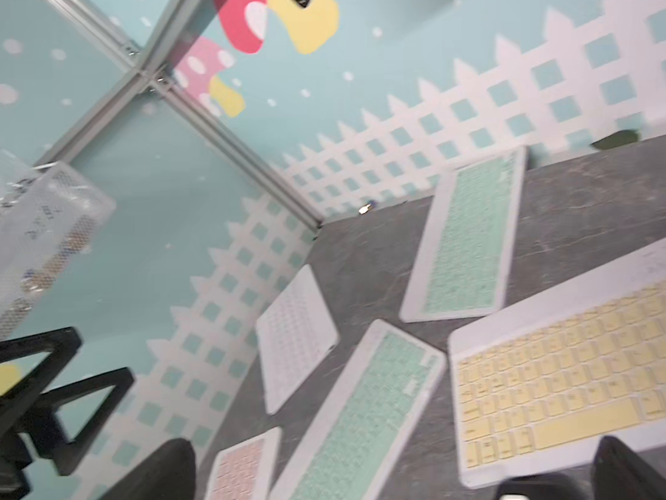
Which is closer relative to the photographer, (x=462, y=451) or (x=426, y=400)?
(x=462, y=451)

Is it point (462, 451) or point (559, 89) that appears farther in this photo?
point (559, 89)

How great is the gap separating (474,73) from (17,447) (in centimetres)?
54.3

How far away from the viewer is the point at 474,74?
49.6 cm

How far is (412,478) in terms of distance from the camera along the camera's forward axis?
15.55 inches

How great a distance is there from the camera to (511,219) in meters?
0.478

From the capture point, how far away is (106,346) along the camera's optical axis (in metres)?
0.719

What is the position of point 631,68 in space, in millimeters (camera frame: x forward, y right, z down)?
(394, 323, -183)

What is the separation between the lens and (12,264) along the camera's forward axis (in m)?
0.551

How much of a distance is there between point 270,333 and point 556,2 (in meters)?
0.641

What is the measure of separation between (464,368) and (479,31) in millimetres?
357

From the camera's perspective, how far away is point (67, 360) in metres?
0.303

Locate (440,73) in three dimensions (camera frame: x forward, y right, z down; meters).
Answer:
(0.519, 0.144, -0.217)

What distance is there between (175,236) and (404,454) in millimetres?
562

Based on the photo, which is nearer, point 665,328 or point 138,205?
point 665,328

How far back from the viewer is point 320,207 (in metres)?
0.928

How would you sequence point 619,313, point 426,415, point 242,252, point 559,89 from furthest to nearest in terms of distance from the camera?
point 242,252, point 559,89, point 426,415, point 619,313

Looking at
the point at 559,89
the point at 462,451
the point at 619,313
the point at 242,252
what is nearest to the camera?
the point at 619,313

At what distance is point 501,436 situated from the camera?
0.346m

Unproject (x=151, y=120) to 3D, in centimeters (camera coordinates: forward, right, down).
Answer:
(79.1, -32.1, -21.9)

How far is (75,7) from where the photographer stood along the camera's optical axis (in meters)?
0.715

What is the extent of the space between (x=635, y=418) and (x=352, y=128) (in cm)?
54.4

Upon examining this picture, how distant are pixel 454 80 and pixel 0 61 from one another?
66.7cm
